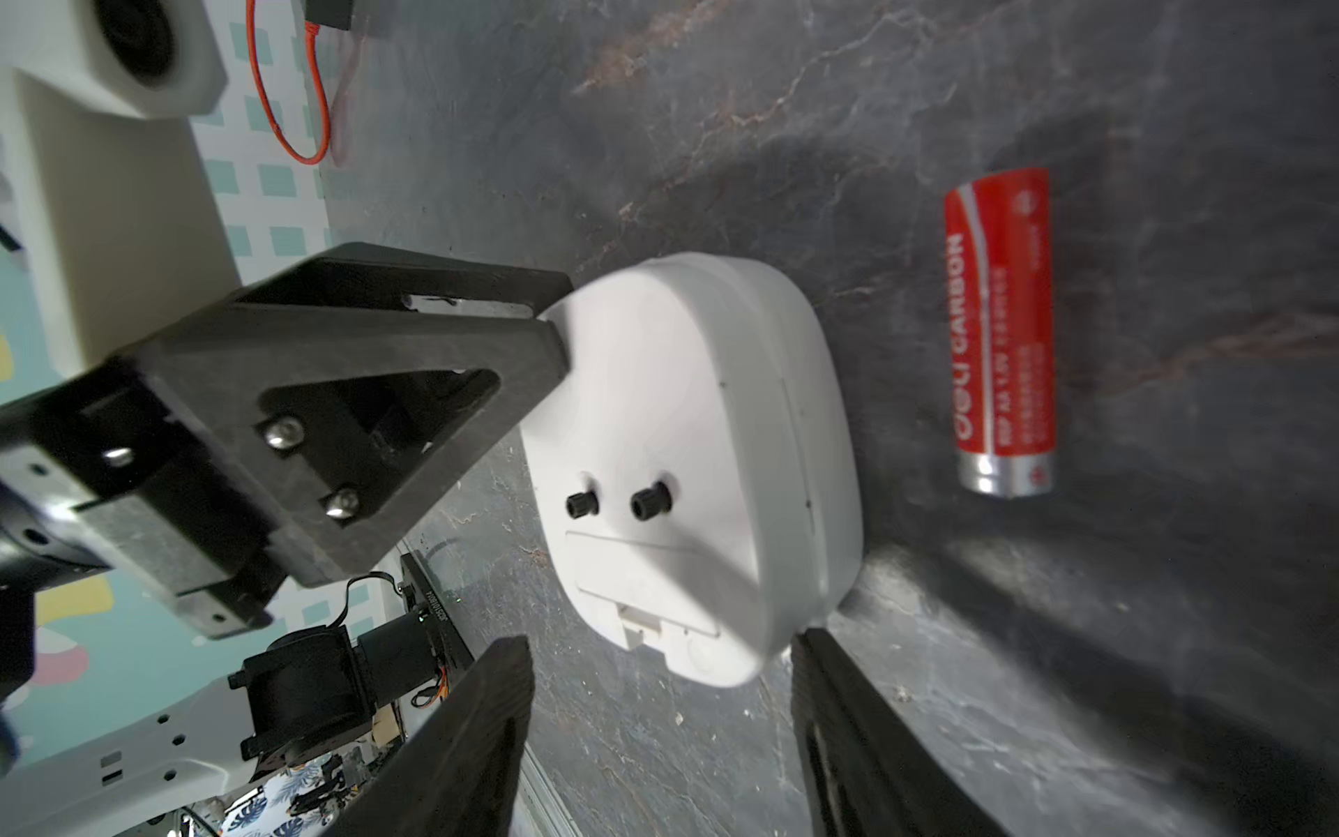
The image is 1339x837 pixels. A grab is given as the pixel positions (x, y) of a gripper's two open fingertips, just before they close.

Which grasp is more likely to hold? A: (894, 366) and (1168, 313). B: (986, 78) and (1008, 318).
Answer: A

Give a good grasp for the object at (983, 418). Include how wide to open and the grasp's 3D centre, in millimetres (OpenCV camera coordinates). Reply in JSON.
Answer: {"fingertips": [[899, 345], [1161, 322]], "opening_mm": 36, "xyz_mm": [60, -11, 80]}

